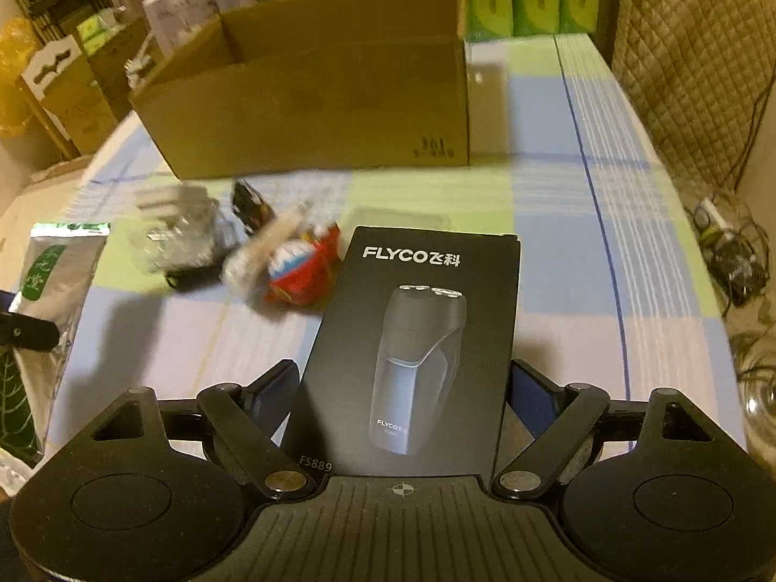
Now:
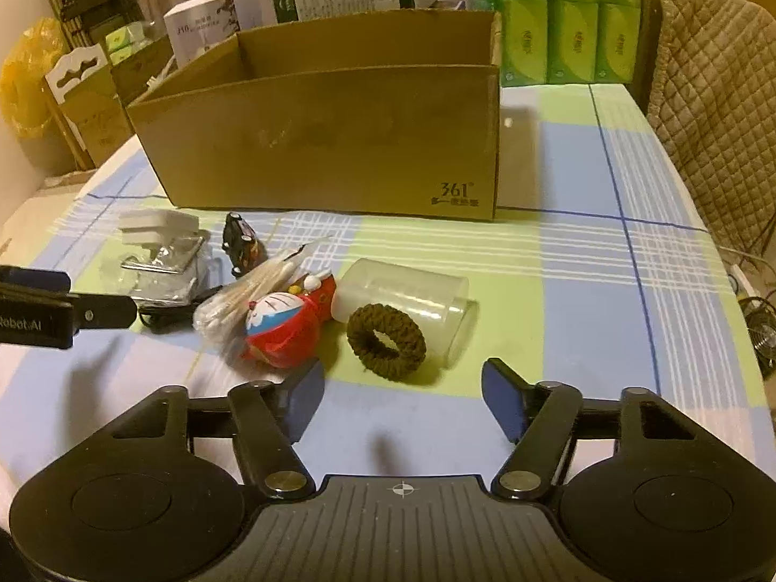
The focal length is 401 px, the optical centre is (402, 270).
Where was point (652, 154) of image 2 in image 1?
[612, 98]
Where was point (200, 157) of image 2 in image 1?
[203, 134]
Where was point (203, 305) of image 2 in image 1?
[230, 259]
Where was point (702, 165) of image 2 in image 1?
[669, 107]
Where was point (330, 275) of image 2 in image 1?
[334, 223]
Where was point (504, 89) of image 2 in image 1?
[473, 47]
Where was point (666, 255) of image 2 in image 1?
[624, 188]
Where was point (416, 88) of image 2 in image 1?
[393, 60]
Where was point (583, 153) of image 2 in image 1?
[547, 102]
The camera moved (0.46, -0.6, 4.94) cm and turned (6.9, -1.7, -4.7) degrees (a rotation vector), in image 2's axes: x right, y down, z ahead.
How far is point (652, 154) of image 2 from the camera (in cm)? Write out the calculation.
Same point in image 1: (612, 98)
Lens distortion: too large to triangulate
Depth by eye: about 36.8 cm
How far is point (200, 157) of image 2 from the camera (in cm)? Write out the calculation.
Same point in image 1: (203, 134)
Lens distortion: too large to triangulate
Depth by eye: about 31.7 cm
